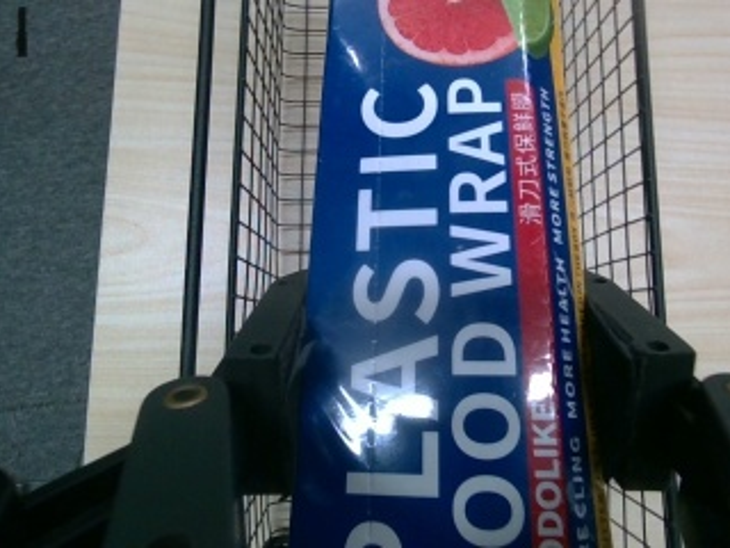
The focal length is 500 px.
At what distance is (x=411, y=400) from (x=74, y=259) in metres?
0.997

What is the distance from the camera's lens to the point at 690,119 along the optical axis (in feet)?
0.844

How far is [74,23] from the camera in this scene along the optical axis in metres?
0.969

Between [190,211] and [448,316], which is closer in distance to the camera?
[448,316]

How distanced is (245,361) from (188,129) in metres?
0.218

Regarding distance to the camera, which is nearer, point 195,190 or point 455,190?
point 455,190

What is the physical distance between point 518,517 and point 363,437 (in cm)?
2.5

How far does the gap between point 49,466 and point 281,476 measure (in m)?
1.010

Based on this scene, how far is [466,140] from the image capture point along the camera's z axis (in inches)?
3.42

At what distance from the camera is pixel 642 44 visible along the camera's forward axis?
17.6cm

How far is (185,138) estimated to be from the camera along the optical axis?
256 millimetres

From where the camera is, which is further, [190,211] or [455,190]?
[190,211]

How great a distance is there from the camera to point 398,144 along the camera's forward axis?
8.8cm

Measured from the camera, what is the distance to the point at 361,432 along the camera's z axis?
7.4cm

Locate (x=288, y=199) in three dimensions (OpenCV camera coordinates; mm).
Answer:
(-38, -37, 252)

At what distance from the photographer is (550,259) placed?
79 millimetres

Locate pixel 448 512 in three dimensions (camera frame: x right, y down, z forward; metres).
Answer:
(0.012, 0.034, 0.069)

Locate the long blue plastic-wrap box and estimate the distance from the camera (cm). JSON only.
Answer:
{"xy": [443, 275], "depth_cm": 8.0}
